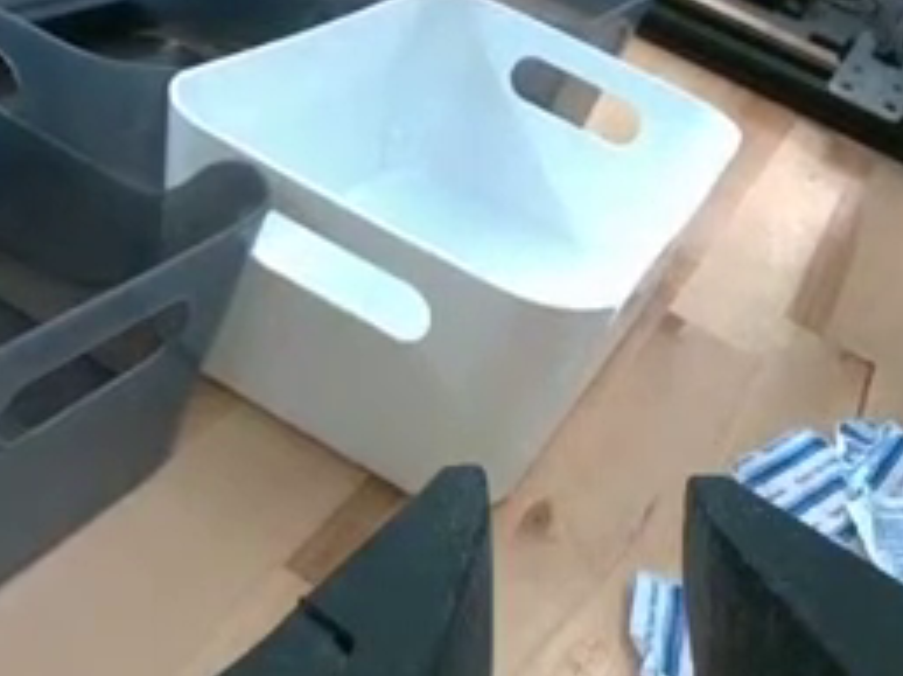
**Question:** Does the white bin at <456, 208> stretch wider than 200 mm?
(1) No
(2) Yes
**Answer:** 1

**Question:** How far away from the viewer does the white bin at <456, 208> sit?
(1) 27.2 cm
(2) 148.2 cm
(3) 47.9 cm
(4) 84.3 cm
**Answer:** 3

